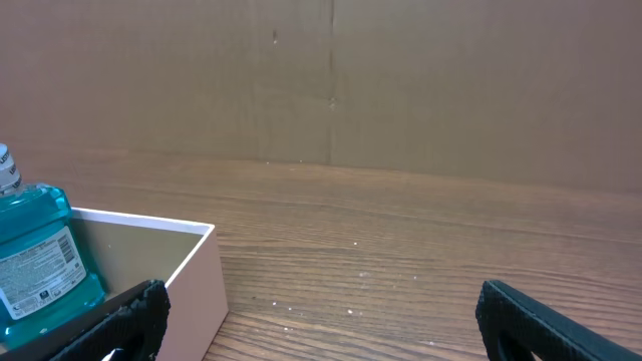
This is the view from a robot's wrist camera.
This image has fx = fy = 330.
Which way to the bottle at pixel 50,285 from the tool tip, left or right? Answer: left
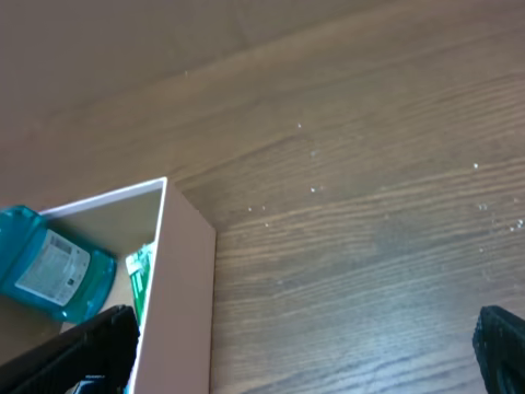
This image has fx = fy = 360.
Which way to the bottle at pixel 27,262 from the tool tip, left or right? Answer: left
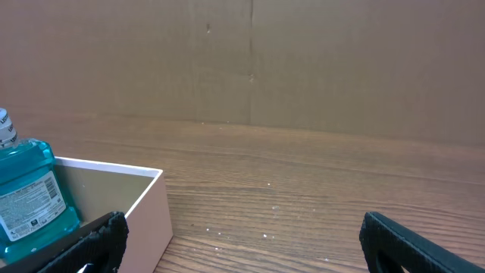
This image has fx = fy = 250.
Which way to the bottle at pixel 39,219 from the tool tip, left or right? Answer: left
